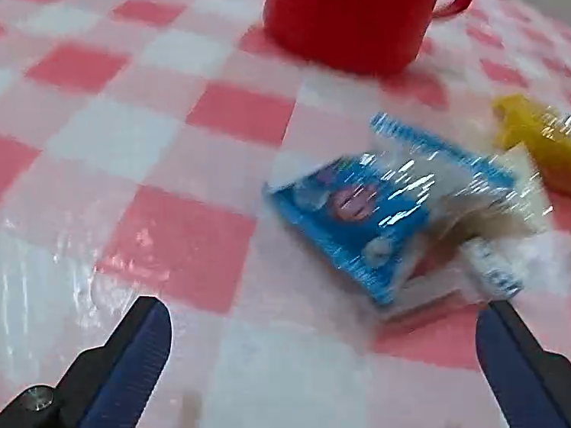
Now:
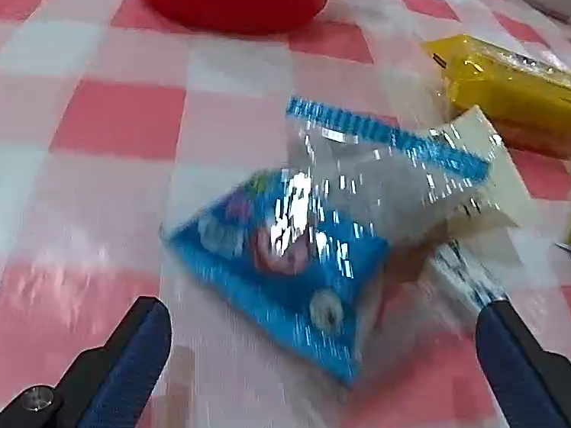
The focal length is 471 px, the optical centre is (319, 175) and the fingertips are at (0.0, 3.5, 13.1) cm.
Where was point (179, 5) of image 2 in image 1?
[296, 42]
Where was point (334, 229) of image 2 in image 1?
[392, 198]
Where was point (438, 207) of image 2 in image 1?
[472, 200]
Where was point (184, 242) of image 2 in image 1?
[281, 197]
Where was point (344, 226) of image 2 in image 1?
[400, 198]
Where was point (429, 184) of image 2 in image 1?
[467, 182]
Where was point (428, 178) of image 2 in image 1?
[467, 179]
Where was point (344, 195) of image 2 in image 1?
[403, 178]
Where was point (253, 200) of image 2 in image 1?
[336, 173]
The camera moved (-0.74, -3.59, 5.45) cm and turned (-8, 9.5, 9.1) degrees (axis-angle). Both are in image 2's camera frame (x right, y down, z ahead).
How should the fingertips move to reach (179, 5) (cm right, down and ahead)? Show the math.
Match in image 1: (296, 42)
Lens distortion: too large to triangulate
Estimated depth ≈ 26.2 cm
Right of the camera ≈ -8.5 cm
Down from the camera ≈ -10.3 cm
Offset = (right, down, depth) − fingertips = (-8.5, -10.3, 26.2) − (0.0, 3.5, 13.1) = (-8.5, -13.8, 13.1) cm
Is that point where the fingertips would close? no
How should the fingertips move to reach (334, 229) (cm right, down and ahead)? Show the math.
Match in image 1: (392, 198)
Lens distortion: small
With the camera's turn undone = (392, 198) rotated by (8, -9.5, -9.1) degrees = (311, 127)
Shift in y = 127 − 229 = -102 px
Pixels from centre = 127 − 175 = -48 px
Depth = (focal length × move down − pixels from centre × move ahead) ÷ shift = (471 × (-3.59) − (-48) × 5.45) ÷ (-102) = (-1690.89 − (-261.6)) ÷ (-102) = -1429.29 ÷ (-102) = 14.0 cm
Right of the camera = (x − centre x) × depth ÷ focal length = (334 − 319) × 14.0 ÷ 471 = 0.4 cm
Down from the camera = (y − centre y) × depth ÷ focal length = (229 − 175) × 14.0 ÷ 471 = 1.6 cm
Offset = (right, down, depth) − fingertips = (0.4, 1.6, 14.0) − (0.0, 3.5, 13.1) = (0.4, -1.9, 0.9) cm
Is that point where the fingertips would close? maybe
